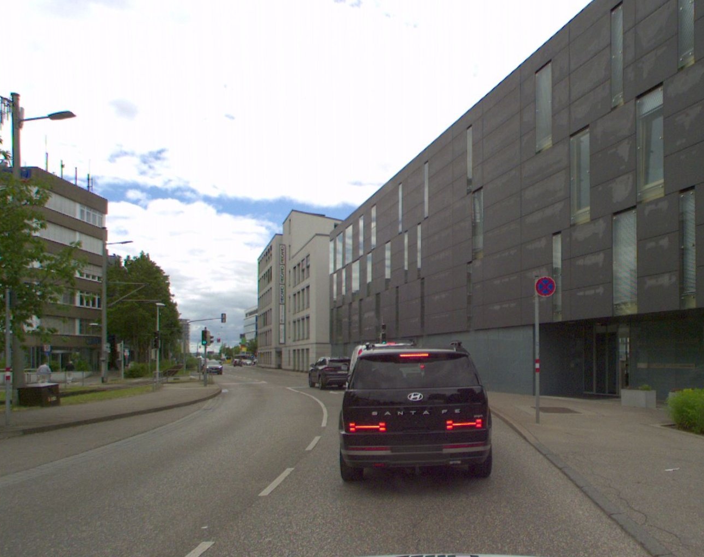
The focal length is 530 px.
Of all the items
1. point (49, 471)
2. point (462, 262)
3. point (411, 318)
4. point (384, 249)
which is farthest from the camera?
point (384, 249)

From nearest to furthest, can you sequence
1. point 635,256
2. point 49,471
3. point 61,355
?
point 49,471 → point 635,256 → point 61,355

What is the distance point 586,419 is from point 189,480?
8327mm

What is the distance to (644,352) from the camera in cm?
1752

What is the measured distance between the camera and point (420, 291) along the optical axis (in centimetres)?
3026

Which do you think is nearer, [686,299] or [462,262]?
[686,299]

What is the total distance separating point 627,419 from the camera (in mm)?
10826

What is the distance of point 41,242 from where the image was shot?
44.0ft

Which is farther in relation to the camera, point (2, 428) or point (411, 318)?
point (411, 318)

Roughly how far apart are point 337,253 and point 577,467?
4329 centimetres

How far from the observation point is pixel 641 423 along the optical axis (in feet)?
33.4

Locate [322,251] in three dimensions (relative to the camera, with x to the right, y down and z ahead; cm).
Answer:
(-266, -263, 5771)

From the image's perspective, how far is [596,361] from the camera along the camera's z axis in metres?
19.7

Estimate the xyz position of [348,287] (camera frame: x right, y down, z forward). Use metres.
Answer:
(-0.05, 0.84, 44.92)

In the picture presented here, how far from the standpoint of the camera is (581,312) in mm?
16915

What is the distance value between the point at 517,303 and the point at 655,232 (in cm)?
713

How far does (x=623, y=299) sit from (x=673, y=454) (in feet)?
31.3

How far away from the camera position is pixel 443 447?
18.4 feet

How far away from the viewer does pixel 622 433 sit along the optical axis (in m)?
8.88

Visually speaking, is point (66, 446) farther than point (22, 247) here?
No

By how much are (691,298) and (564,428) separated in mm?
6528

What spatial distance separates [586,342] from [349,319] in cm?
2597

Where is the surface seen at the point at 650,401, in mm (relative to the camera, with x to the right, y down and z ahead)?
(8754, 3471, 14039)
